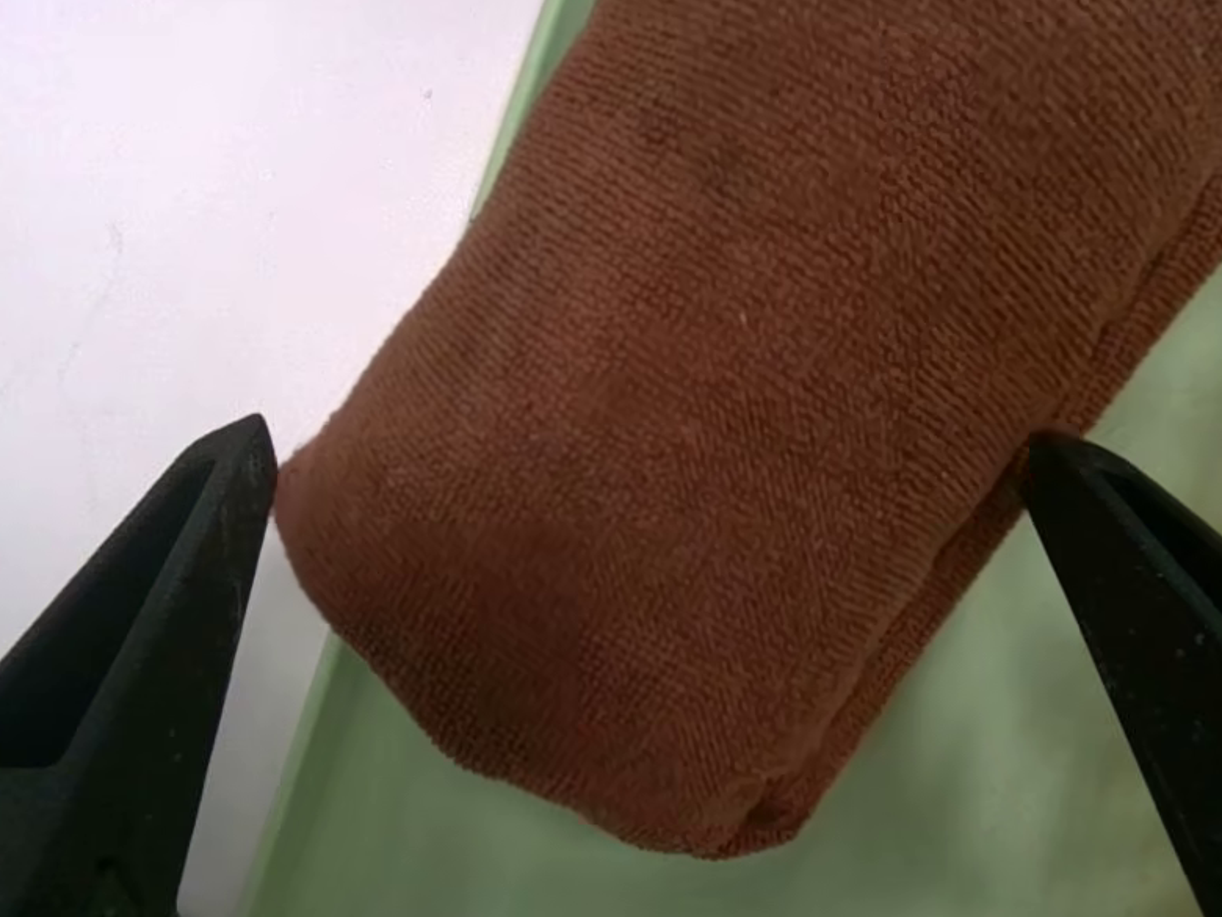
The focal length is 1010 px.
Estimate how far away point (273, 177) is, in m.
0.19
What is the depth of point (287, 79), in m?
0.19
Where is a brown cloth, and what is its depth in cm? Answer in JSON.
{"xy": [881, 190], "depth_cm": 10.5}
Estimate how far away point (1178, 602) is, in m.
0.09
